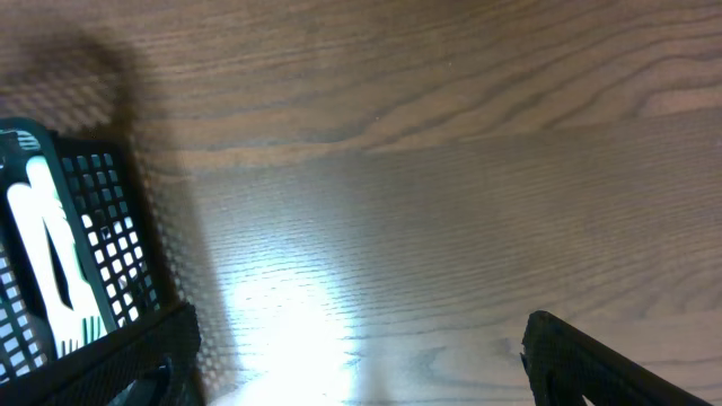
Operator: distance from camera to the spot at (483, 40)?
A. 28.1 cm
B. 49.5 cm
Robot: A
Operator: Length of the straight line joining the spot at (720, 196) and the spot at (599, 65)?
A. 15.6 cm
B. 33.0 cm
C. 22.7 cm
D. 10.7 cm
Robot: A
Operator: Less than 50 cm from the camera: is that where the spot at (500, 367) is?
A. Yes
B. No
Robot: A
